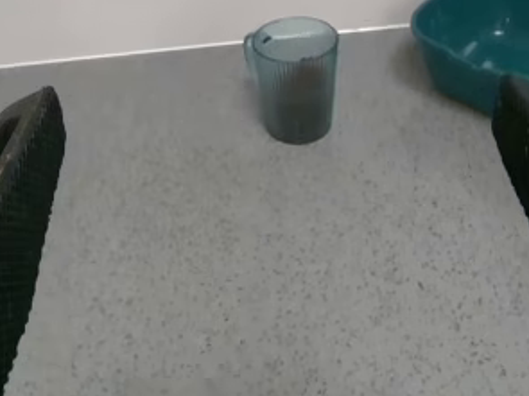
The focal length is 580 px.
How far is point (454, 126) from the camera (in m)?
0.60
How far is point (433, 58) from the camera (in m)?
0.60
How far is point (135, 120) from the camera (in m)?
0.67
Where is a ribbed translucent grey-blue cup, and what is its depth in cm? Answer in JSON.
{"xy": [293, 90], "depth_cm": 56.7}
